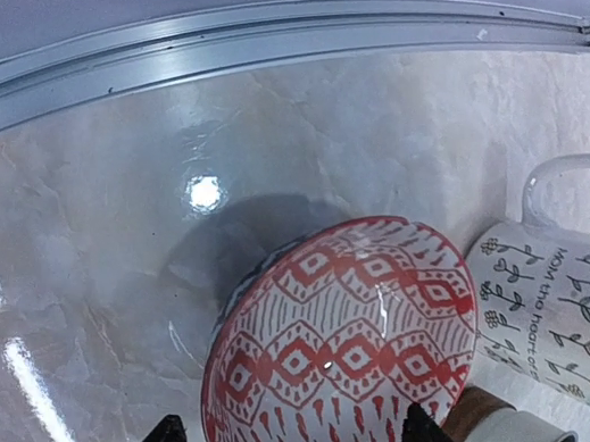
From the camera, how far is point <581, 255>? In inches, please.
Somewhere near 6.2 inches.
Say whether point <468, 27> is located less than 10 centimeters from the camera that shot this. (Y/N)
N
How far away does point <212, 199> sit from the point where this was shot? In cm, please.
16.0 centimeters or so.
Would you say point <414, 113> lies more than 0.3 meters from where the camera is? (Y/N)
N
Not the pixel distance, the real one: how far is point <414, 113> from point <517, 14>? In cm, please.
About 19.0 centimeters, straight-line.
